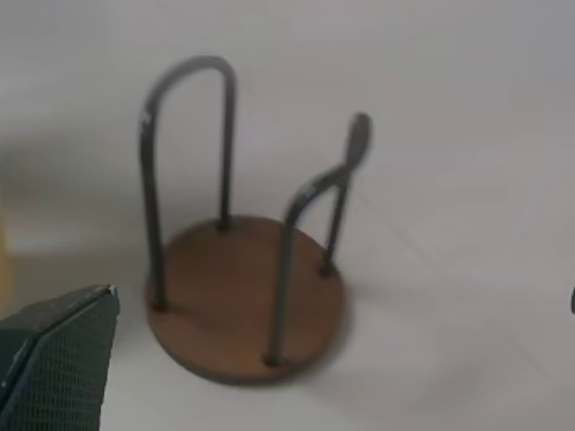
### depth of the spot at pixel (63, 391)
7.8 cm.

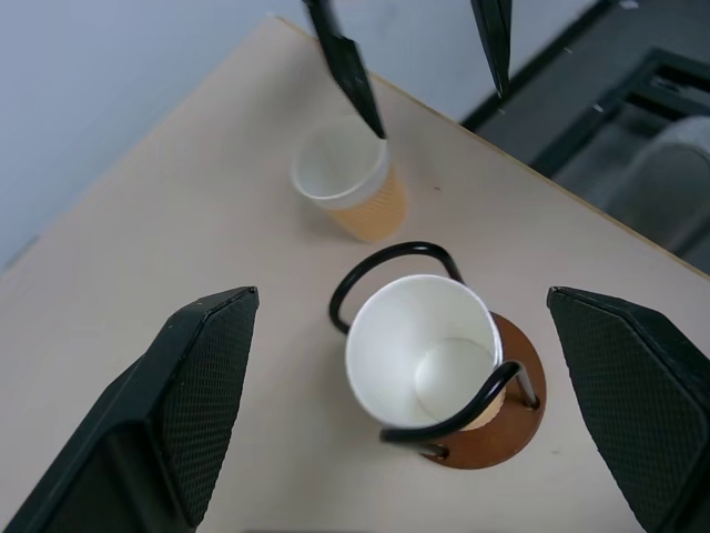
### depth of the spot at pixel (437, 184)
35.7 cm.

